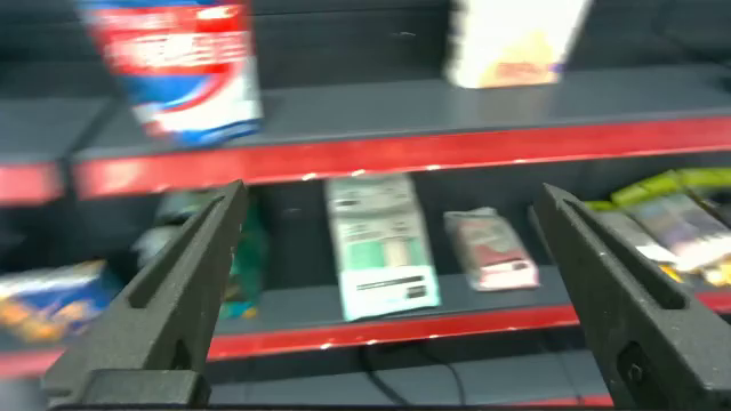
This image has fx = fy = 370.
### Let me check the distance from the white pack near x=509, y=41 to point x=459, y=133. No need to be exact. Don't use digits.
Fourteen centimetres.

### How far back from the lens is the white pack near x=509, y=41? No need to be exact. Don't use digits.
Forty-four centimetres.

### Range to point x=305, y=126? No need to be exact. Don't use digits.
Forty-three centimetres.

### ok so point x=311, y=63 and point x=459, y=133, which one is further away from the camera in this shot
Point x=311, y=63.

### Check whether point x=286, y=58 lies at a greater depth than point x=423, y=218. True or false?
False.

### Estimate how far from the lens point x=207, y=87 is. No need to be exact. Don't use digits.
Thirty-seven centimetres.

